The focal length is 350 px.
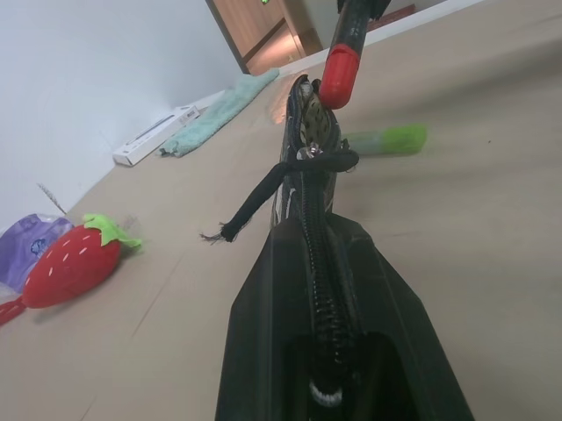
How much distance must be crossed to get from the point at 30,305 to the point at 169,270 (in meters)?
0.152

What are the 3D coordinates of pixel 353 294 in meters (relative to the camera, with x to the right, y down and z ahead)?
(0.013, 0.015, 0.064)

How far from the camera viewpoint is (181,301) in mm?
273

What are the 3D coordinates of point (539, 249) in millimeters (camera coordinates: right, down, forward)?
(128, 18, 170)

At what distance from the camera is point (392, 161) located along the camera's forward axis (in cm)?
28.5

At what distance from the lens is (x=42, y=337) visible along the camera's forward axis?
1.075 ft

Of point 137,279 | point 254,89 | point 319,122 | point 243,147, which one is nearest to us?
point 319,122

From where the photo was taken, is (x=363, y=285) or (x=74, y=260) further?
(x=74, y=260)

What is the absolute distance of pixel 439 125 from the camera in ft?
0.964

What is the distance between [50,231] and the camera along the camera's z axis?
462mm

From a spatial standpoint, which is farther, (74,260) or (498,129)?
(74,260)

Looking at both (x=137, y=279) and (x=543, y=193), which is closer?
(x=543, y=193)

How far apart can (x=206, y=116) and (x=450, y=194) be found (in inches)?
20.19

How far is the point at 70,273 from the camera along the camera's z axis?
1.088 ft

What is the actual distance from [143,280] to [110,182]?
406 millimetres

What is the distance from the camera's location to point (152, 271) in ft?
1.077

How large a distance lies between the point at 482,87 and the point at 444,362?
0.328m

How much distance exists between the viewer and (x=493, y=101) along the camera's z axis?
0.285 m

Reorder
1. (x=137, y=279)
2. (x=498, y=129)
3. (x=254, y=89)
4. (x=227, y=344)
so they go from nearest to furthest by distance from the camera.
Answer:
(x=227, y=344), (x=498, y=129), (x=137, y=279), (x=254, y=89)

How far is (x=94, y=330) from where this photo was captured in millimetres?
298

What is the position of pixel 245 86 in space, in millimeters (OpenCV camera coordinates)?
(-69, -249, 681)

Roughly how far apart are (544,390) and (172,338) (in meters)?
0.211
